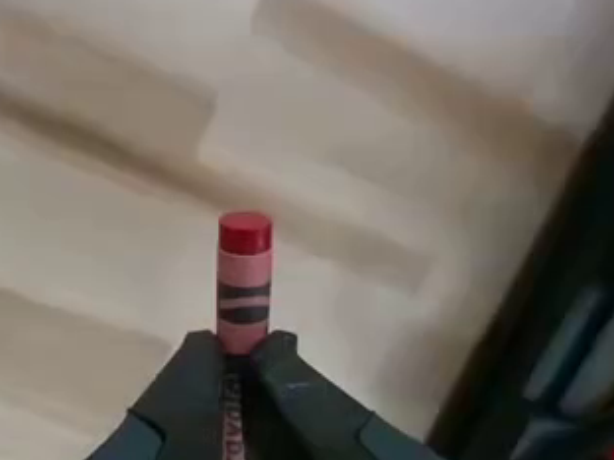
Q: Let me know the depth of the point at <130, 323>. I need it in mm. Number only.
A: 157
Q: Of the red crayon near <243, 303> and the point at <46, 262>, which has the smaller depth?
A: red crayon near <243, 303>
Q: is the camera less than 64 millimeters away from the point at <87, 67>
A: No
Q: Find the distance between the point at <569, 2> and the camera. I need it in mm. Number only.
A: 167
